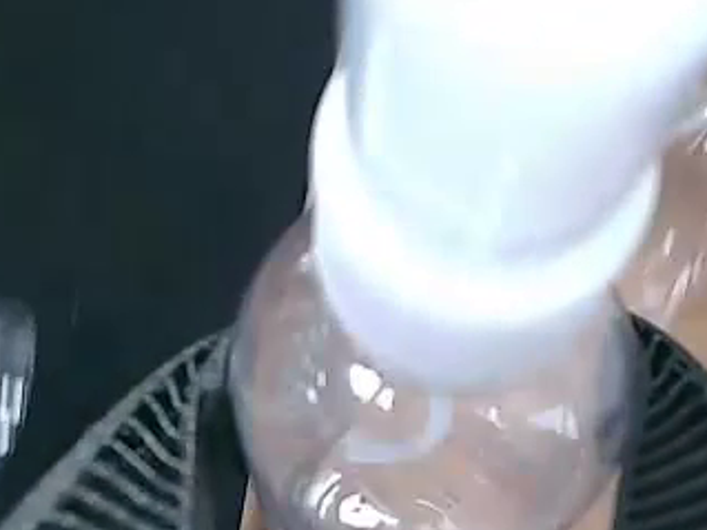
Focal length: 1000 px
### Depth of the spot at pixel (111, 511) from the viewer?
10.1 centimeters

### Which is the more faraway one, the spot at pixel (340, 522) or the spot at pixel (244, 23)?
The spot at pixel (244, 23)

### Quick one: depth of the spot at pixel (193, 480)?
10.6 centimeters

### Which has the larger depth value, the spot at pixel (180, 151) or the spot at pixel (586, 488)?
The spot at pixel (180, 151)

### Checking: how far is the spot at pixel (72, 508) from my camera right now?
10.1 centimeters

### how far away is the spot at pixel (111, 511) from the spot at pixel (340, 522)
2.4 centimeters

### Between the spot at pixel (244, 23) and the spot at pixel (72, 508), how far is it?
25.7 centimeters

